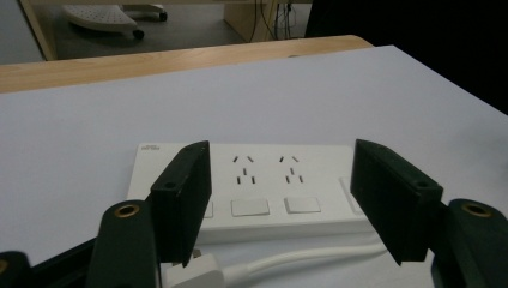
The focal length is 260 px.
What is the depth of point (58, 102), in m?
0.28
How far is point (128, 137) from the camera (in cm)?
26.2
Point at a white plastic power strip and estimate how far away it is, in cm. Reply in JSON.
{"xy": [280, 198], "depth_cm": 21.3}
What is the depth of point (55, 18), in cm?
163.4
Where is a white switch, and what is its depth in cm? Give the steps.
Location: (249, 207)
Opposite edges: (231, 208), (267, 206)
Size in the image = √((267 - 231)² + (208 - 206)²) = 36 px
True size ≈ 2.8 cm
Distance = focal length · true size / size in the image = 260 · 2.8 / 36 = 20.2 cm
